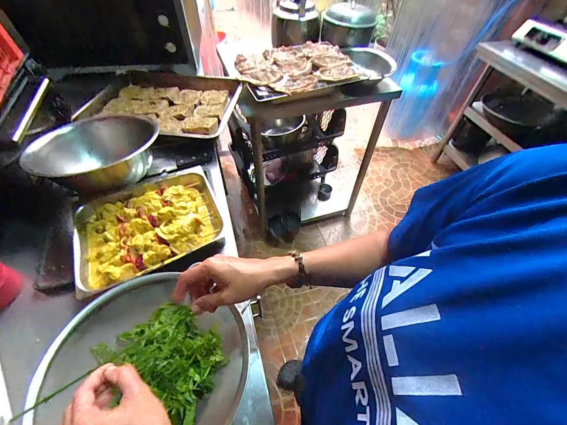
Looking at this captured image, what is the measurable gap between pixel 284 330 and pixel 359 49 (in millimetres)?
1227

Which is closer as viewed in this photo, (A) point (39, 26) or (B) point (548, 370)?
(B) point (548, 370)

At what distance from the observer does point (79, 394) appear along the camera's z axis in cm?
25.3

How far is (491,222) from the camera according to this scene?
7.84 inches

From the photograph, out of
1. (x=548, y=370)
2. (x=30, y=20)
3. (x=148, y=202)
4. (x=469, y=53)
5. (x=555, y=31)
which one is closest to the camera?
(x=548, y=370)

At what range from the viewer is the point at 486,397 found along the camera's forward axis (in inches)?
5.93

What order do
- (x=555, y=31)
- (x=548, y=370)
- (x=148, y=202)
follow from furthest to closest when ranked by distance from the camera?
(x=555, y=31) > (x=148, y=202) > (x=548, y=370)

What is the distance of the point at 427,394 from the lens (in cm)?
17.7

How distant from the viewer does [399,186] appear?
6.038 ft

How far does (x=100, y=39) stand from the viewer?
836mm

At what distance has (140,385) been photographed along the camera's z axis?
0.891 feet

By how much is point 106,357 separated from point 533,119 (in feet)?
6.48

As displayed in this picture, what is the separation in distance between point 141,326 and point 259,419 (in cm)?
23.7

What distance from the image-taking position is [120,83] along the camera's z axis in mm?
880

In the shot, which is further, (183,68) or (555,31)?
(555,31)

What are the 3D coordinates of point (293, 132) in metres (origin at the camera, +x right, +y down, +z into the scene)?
(0.050, -0.405, 1.347)

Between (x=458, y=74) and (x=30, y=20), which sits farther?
(x=458, y=74)

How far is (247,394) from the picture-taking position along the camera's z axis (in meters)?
0.41

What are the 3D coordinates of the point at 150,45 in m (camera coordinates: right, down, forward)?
(-0.441, -0.553, 0.883)

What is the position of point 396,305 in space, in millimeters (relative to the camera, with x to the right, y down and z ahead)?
(93, 76, 219)

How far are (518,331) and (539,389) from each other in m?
0.03

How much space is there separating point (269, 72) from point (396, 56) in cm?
165.0

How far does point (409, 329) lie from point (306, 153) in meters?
1.32
